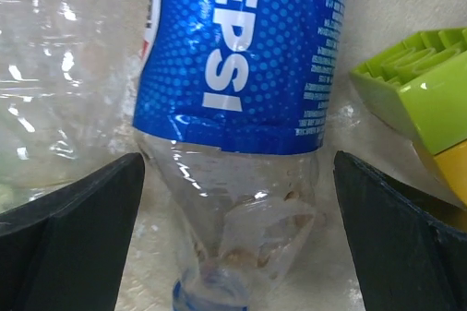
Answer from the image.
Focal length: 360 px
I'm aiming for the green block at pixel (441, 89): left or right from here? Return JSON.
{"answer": "right"}
